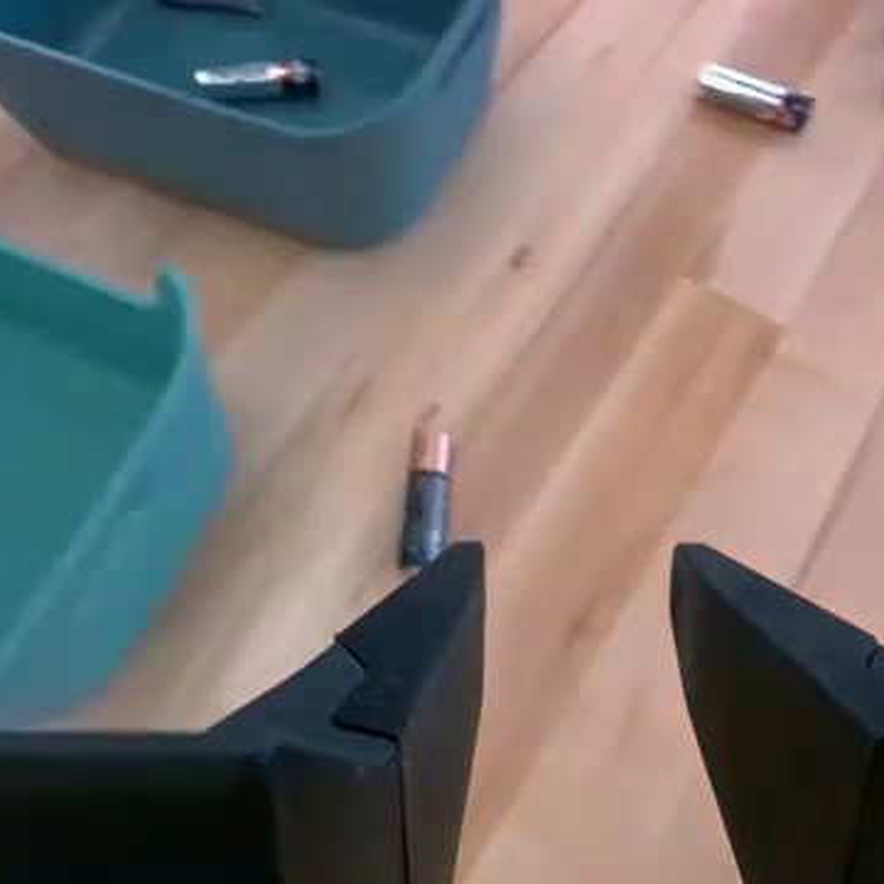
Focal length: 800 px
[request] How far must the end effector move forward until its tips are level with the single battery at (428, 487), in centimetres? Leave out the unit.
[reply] 15
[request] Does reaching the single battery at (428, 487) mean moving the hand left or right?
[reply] left
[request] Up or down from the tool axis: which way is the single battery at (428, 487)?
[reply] down
